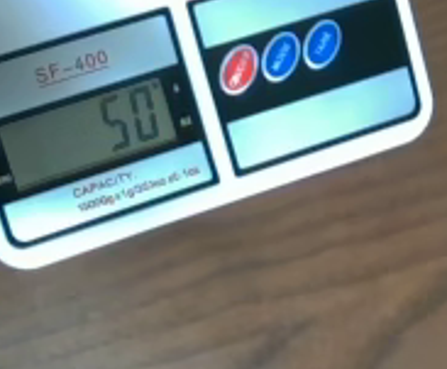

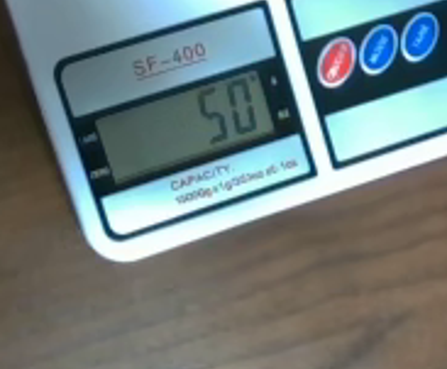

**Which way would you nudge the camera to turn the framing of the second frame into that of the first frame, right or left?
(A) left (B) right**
(B) right

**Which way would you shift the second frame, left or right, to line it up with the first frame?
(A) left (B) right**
(A) left

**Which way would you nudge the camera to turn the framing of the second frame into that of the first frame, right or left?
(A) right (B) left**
(A) right

